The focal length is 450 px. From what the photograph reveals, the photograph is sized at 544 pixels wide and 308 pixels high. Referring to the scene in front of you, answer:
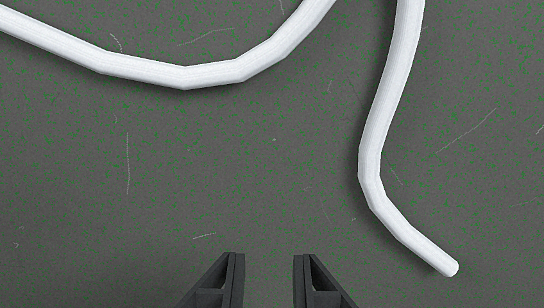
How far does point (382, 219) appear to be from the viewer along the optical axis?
0.495ft

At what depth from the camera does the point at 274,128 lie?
5.61 inches

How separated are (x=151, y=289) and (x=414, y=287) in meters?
0.10

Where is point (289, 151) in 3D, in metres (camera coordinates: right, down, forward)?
(0.006, -0.001, 0.147)

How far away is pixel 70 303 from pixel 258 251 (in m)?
0.09

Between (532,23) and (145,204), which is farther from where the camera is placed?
(145,204)

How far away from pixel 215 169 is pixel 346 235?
53mm

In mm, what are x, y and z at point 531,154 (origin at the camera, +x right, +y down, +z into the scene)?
(82, 0, 143)

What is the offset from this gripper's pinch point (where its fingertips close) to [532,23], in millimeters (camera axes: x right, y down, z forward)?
(71, -65, 1)

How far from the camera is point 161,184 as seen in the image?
0.16 m

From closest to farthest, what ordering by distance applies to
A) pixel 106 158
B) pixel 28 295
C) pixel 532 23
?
pixel 532 23
pixel 106 158
pixel 28 295

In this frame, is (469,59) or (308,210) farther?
(308,210)

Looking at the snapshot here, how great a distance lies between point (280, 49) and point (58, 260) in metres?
0.12

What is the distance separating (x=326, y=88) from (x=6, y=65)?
96mm

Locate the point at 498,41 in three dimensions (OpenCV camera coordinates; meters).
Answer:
(0.063, -0.031, 0.125)

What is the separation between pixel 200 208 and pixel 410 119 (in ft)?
0.25

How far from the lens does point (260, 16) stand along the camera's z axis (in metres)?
0.12

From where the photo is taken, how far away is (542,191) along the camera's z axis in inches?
5.90

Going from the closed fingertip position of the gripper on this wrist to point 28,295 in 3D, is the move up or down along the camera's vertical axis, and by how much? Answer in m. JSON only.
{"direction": "down", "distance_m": 0.029}

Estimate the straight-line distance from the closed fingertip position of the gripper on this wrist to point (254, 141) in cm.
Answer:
4.2

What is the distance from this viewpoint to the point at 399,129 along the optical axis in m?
0.14

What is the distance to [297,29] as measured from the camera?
11.9cm

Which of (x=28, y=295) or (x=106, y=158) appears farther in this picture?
(x=28, y=295)

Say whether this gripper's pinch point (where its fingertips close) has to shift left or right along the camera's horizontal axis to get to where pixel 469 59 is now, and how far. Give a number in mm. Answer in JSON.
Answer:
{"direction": "right", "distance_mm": 57}

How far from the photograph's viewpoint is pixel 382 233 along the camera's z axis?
0.532ft

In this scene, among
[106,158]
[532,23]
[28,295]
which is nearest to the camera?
[532,23]

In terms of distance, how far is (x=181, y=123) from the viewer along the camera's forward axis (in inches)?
5.64
